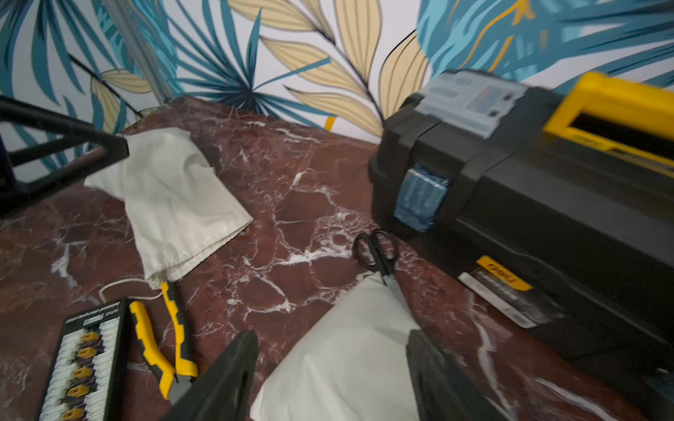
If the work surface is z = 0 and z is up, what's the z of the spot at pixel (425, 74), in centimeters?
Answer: Approx. 14.1 cm
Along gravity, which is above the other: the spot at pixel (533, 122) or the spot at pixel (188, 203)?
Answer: The spot at pixel (533, 122)
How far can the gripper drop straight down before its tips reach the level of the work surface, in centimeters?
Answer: Approx. 21.5 cm
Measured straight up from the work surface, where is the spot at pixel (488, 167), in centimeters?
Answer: Approx. 17.4 cm
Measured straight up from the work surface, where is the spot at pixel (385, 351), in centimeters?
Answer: Approx. 7.6 cm
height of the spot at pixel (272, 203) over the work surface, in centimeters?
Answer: Approx. 0.0 cm
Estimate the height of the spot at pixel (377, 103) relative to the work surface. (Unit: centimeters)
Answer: Approx. 7.8 cm
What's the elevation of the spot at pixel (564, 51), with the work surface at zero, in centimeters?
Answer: Approx. 19.5 cm
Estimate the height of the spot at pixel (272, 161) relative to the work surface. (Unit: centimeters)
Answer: Approx. 0.0 cm
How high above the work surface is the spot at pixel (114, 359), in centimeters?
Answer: Approx. 1.7 cm
